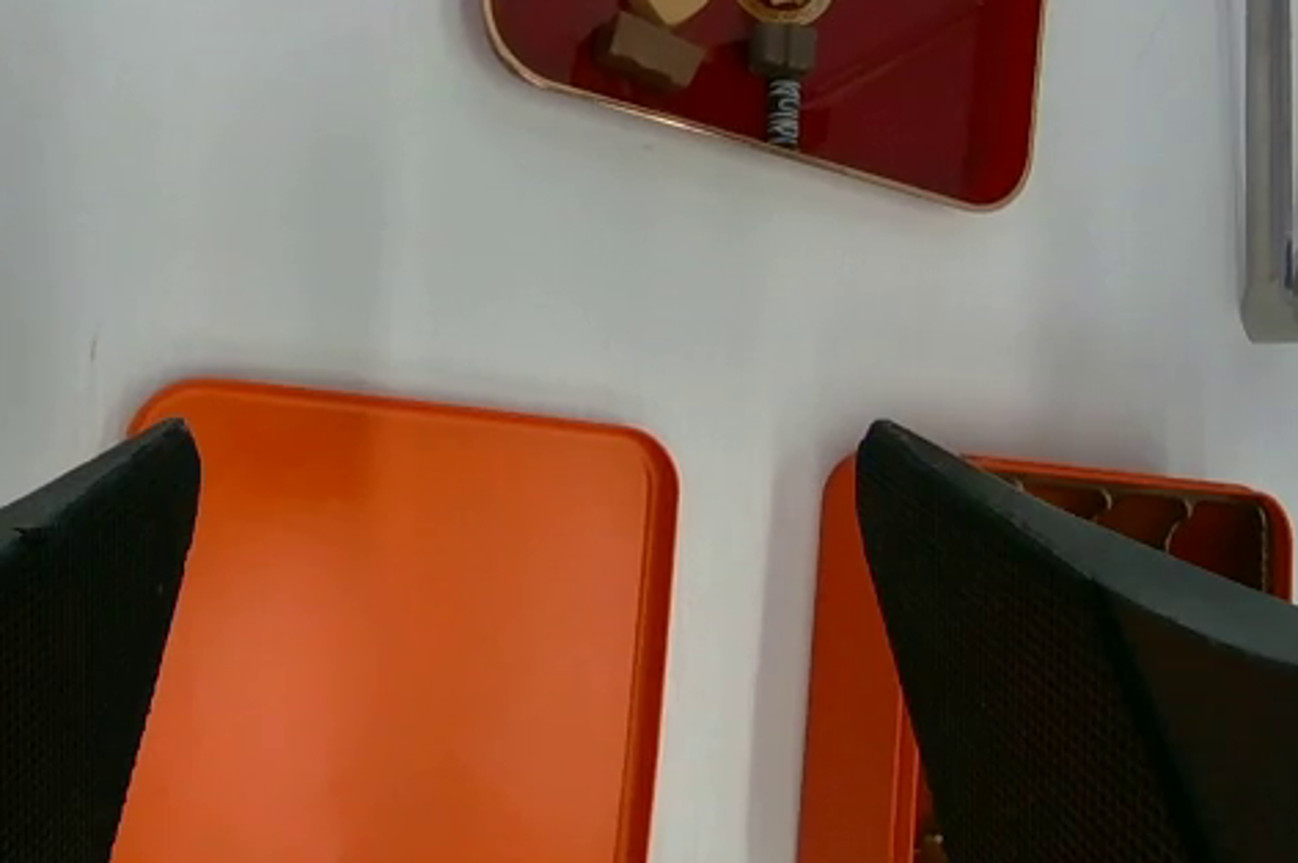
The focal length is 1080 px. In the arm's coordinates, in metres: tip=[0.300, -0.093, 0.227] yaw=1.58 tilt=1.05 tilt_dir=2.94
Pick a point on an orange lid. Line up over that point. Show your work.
Orange lid: pixel (397, 759)
Spot straight below the gripper: (299, 465)
Offset right in the image ≈ 0.034 m
Offset up in the image ≈ -0.094 m
Image right, in the arm's axes = (cos(yaw), sin(yaw)) = (cos(1.58), sin(1.58)) = (-0.009, 1.000)
Image up, in the arm's axes = (-sin(yaw), cos(yaw)) = (-1.000, -0.009)
Move = offset right × image right + offset up × image up = 0.034 × (-0.009, 1.000) + (-0.094) × (-1.000, -0.009) = (0.094, 0.035) m
New position = tip + move = (0.300, -0.093) + (0.094, 0.035) = (0.394, -0.058) m
Distance to move = √(0.094² + 0.035²) = 0.100 m
Lined up before the move (within 0.02 m)? 0.100 ≥ 0.02, so no
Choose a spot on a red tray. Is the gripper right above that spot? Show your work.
Red tray: pixel (922, 83)
Spot straight below the gripper: (299, 465)
Offset right in the image ≈ 0.248 m
Offset up in the image ≈ 0.158 m
Image right, in the arm's axes = (cos(yaw), sin(yaw)) = (cos(1.58), sin(1.58)) = (-0.009, 1.000)
Image up, in the arm's axes = (-sin(yaw), cos(yaw)) = (-1.000, -0.009)
Move = offset right × image right + offset up × image up = 0.248 × (-0.009, 1.000) + 0.158 × (-1.000, -0.009) = (-0.160, 0.247) m
New position = tip + move = (0.300, -0.093) + (-0.160, 0.247) = (0.140, 0.154) m
Distance to move = √((-0.160)² + 0.247²) = 0.294 m
Lined up (within 0.02 m)? 0.294 ≥ 0.02, so no
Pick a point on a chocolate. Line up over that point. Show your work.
Chocolate: pixel (642, 50)
Spot straight below the gripper: (299, 465)
Offset right in the image ≈ 0.110 m
Offset up in the image ≈ 0.144 m
Image right, in the arm's axes = (cos(yaw), sin(yaw)) = (cos(1.58), sin(1.58)) = (-0.009, 1.000)
Image up, in the arm's axes = (-sin(yaw), cos(yaw)) = (-1.000, -0.009)
Move = offset right × image right + offset up × image up = 0.110 × (-0.009, 1.000) + 0.144 × (-1.000, -0.009) = (-0.145, 0.109) m
New position = tip + move = (0.300, -0.093) + (-0.145, 0.109) = (0.155, 0.016) m
Distance to move = √((-0.145)² + 0.109²) = 0.181 m
Lined up before the move (within 0.02 m)? 0.181 ≥ 0.02, so no
